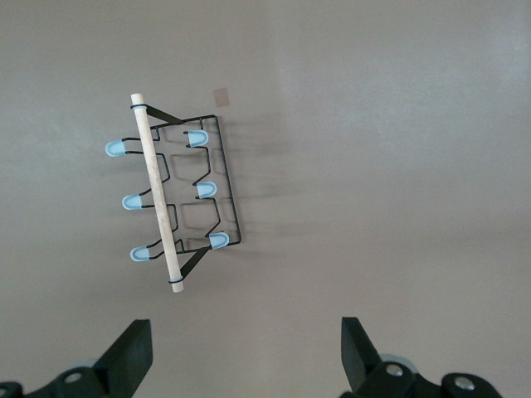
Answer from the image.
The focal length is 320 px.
**What left-right and up-down translation of the end effector aligns it with the holder located at x=158, y=196, leaving depth alone?
A. left: 127 mm, down: 49 mm
B. right: 127 mm, down: 49 mm
C. right: 127 mm, up: 49 mm
D. left: 127 mm, up: 49 mm**
D.

**In the approach direction, what's the distance between the fingertips and the holder located at x=158, y=196?
A. 240 mm
B. 770 mm
C. 429 mm**
A.

